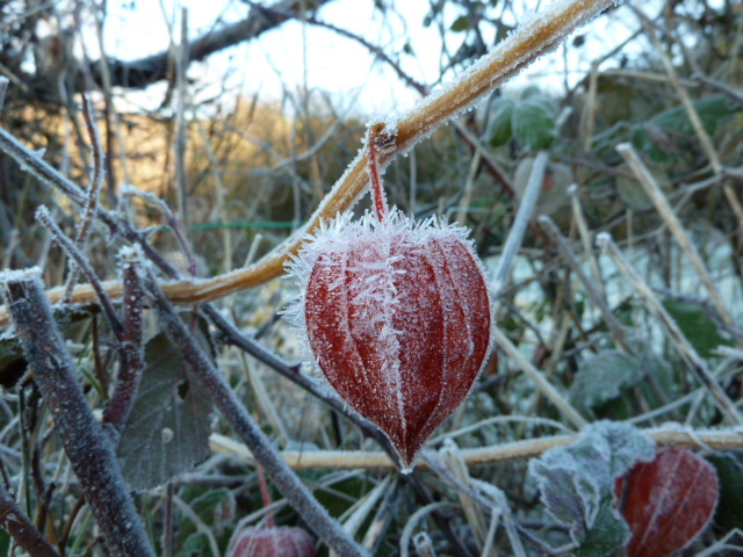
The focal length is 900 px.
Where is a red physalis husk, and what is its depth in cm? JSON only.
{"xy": [394, 319], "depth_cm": 19.8}
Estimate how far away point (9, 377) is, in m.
0.241
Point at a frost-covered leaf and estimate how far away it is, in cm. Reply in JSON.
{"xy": [165, 420], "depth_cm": 26.4}
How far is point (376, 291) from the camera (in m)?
0.197
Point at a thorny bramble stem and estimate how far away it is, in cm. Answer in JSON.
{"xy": [294, 376], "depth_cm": 28.4}
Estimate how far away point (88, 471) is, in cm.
22.4
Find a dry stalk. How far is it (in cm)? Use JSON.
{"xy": [672, 224], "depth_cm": 37.5}
